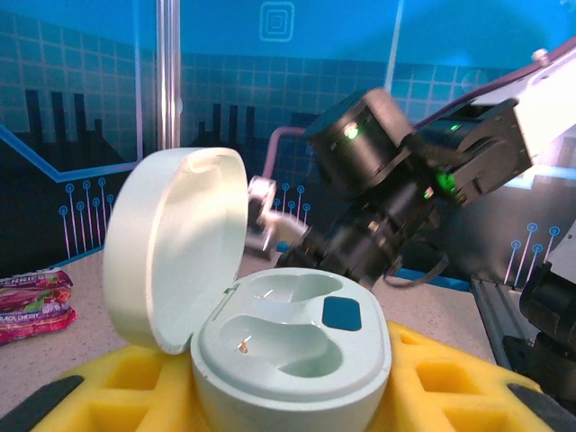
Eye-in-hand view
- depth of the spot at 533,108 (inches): 10.7
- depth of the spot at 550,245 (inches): 25.9
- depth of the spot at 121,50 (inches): 27.7
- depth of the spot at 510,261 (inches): 27.0
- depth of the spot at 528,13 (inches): 23.3
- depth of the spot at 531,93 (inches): 10.7
